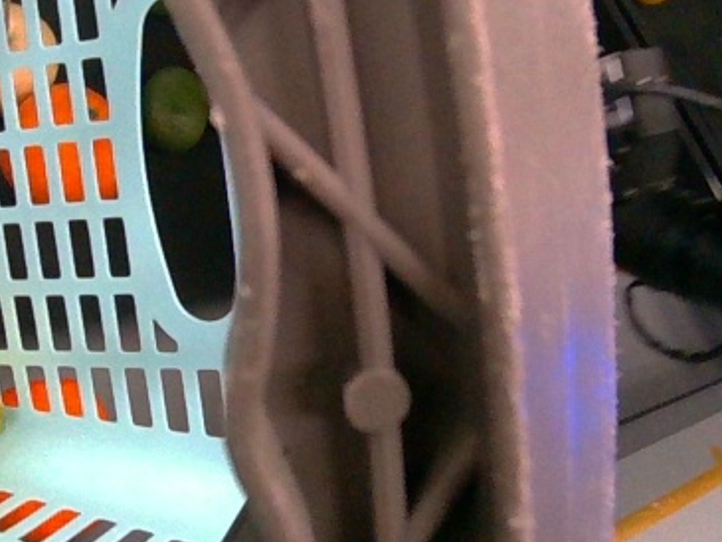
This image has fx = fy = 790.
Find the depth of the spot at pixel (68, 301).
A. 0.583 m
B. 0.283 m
B
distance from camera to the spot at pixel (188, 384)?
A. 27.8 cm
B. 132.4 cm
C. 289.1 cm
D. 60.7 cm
A
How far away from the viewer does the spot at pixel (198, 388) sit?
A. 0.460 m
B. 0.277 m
B
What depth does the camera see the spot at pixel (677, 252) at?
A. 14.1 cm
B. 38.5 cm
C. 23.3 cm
B
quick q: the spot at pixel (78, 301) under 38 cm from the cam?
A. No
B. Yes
B
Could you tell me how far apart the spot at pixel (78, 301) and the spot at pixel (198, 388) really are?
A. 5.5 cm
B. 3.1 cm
A
